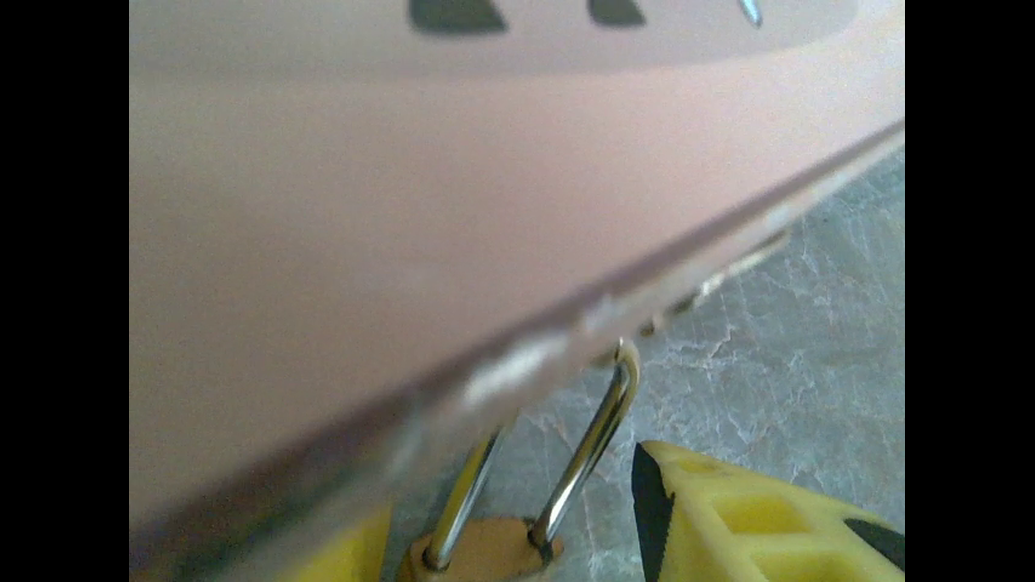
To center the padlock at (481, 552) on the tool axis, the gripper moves 0.6 centimeters left and 0.7 centimeters down.
